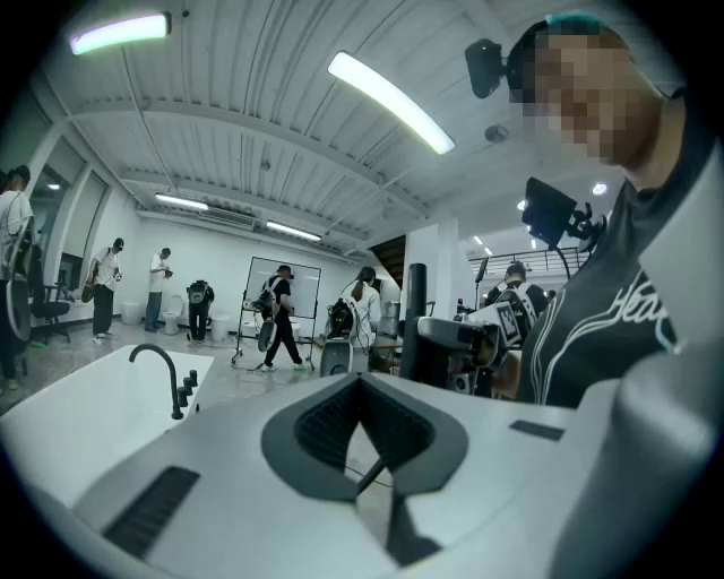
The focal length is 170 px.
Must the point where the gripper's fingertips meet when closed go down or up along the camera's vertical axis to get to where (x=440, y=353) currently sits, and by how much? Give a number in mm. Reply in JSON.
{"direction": "down", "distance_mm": 32}

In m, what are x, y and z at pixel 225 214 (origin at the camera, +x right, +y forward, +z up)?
(-2.841, 2.908, 1.603)

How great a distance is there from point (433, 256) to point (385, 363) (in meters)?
2.057

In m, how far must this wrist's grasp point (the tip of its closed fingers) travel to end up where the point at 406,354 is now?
0.105

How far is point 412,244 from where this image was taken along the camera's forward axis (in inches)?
120.86

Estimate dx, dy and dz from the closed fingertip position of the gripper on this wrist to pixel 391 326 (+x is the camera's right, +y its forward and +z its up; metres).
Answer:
(0.755, 3.784, -0.811)

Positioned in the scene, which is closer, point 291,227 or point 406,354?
point 406,354

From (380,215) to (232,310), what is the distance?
3.946m

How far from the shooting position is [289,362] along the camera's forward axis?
8.657 feet

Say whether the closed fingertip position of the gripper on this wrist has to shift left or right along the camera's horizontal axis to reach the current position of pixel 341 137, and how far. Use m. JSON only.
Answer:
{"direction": "left", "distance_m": 0.203}

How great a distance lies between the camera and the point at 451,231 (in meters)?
2.126

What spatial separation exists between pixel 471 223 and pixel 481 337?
3.330 metres

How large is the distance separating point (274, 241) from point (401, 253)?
10.194ft

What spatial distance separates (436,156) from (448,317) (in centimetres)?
193.2

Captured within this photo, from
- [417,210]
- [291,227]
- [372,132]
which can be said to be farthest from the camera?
[291,227]

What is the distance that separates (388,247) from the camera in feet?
13.315

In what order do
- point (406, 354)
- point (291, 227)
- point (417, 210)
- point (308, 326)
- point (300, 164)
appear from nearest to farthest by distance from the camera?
point (406, 354) → point (300, 164) → point (417, 210) → point (291, 227) → point (308, 326)

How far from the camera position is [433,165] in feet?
5.497

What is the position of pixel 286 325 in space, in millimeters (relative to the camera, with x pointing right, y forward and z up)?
(-1025, 2276, -506)

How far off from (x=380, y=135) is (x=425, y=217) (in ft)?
4.875

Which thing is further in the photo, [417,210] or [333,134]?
[417,210]

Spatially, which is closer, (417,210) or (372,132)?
(372,132)

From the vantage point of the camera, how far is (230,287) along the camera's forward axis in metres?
3.503

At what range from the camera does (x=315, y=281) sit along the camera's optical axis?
9.408 feet

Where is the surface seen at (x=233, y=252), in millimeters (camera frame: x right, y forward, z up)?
(-3050, 3548, 893)

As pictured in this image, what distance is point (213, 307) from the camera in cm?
325.9

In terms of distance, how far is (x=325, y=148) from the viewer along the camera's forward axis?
156.0cm
